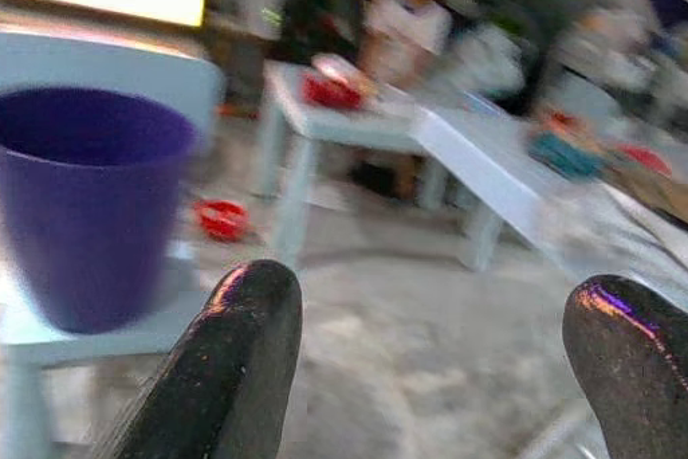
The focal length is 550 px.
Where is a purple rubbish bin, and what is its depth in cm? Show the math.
Position in the image: (54, 133)
Edges: (77, 88), (131, 320)
Size in the image = sqrt((131 - 77)^2 + (320 - 88)^2) = 238 px
True size: about 36.6 cm
Depth = focal length * true size / size in the image = 550 * 36.6 / 238 = 84.6 cm
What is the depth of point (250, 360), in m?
0.07
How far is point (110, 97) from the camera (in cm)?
85.4
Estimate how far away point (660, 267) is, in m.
0.43
